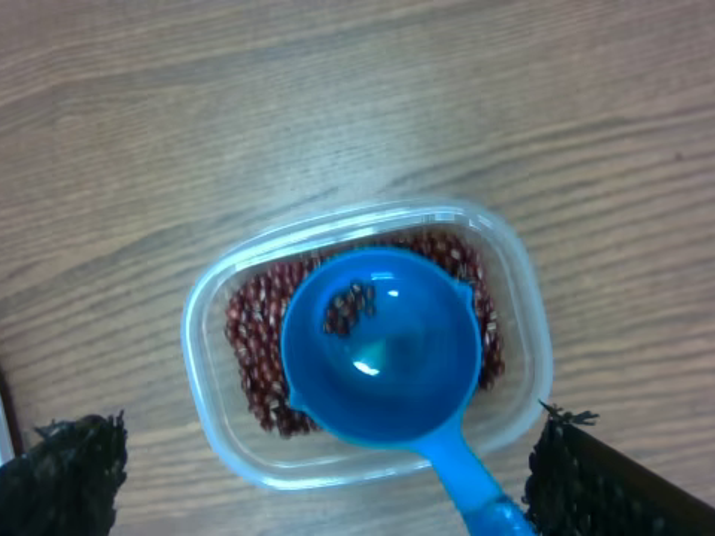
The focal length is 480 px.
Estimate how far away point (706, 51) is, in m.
0.267
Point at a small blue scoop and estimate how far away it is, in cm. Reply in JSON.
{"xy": [383, 381], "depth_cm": 25.2}
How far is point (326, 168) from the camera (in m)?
0.283
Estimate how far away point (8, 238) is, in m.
0.297
